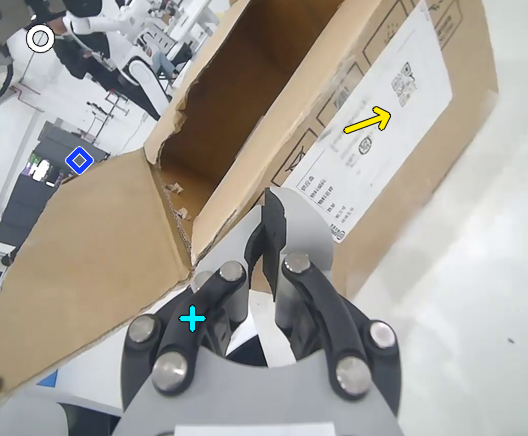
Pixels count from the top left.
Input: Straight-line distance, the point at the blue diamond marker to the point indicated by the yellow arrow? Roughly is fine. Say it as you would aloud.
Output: five hundred thirty-five centimetres
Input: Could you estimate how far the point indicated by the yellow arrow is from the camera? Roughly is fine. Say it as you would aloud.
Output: fourteen centimetres
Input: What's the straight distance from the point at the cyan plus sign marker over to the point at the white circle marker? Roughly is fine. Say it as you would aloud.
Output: six hundred thirty-six centimetres
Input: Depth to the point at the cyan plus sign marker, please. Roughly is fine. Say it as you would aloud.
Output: seven centimetres
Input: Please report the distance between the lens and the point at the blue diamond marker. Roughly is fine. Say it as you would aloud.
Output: four hundred twenty centimetres
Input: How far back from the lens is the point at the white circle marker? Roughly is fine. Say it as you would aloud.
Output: three hundred eighty-seven centimetres
